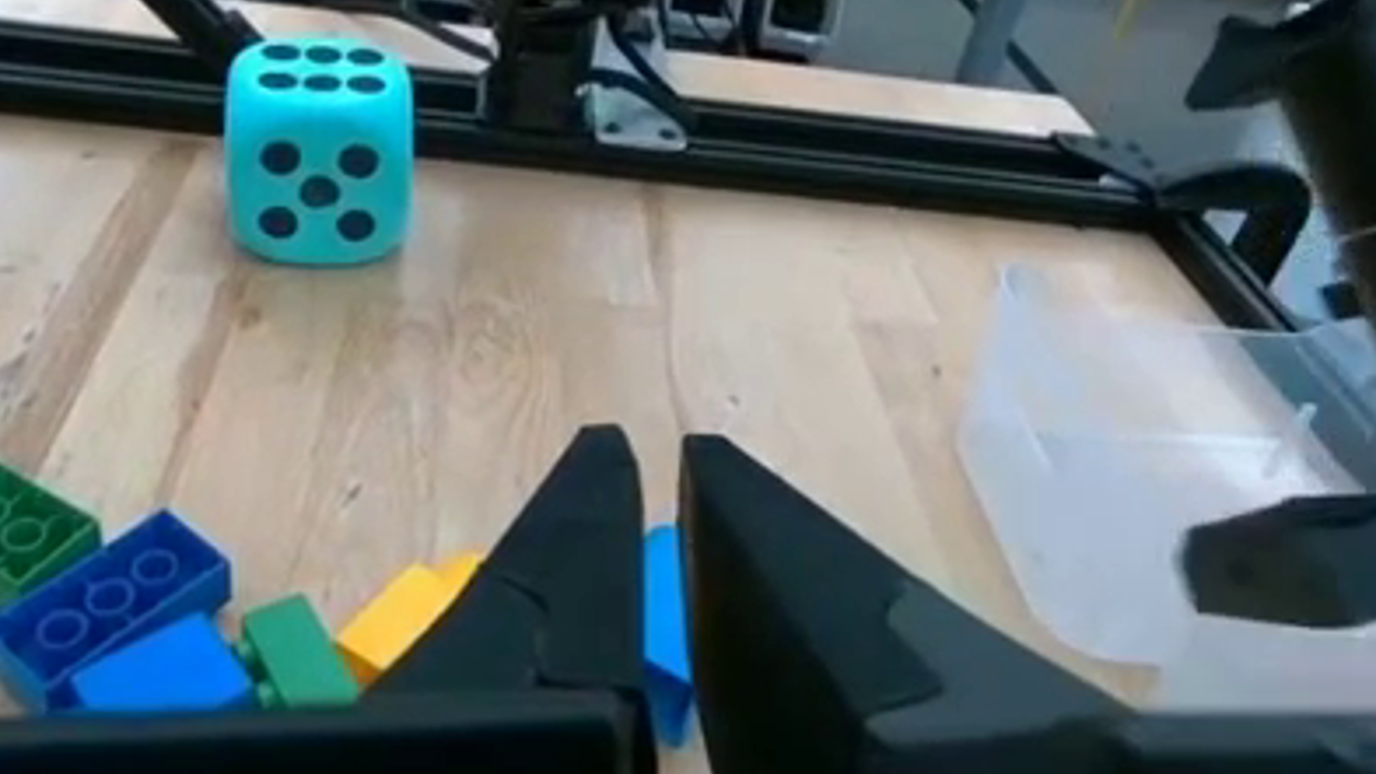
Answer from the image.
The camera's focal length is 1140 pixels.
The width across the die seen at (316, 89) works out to 7.7 cm.
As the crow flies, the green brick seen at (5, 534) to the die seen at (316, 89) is 23.2 cm.
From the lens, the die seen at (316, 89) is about 49.8 cm away.
